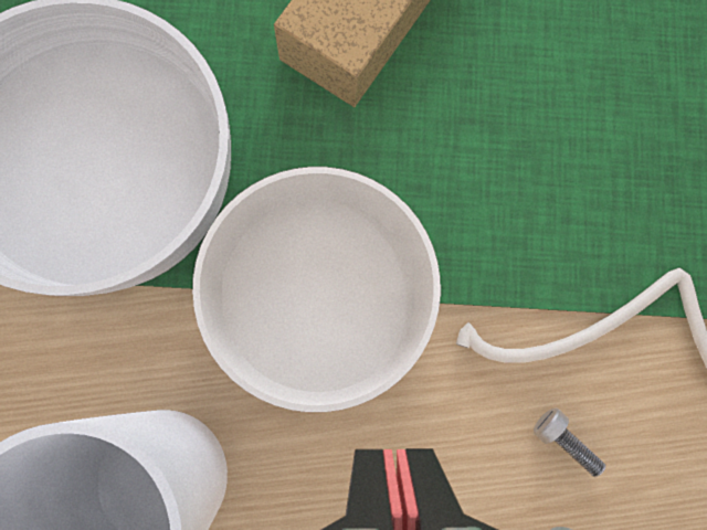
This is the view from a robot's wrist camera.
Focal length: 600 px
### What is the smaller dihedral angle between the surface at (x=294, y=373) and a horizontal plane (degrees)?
Approximately 0 deg.

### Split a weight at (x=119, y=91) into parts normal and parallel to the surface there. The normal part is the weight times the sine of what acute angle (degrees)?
Approximately 90 deg.

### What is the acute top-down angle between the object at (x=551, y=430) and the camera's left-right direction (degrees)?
Approximately 43 deg.

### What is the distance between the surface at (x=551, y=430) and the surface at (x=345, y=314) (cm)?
Approximately 10.0 cm.

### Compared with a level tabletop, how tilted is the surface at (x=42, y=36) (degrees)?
Approximately 81 deg.

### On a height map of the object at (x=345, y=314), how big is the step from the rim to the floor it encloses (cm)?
Approximately 2.8 cm.

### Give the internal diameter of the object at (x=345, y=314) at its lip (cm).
Approximately 9.3 cm.

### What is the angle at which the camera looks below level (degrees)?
Approximately 81 deg.

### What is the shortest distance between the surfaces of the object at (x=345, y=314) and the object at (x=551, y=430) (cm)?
Approximately 6.3 cm.

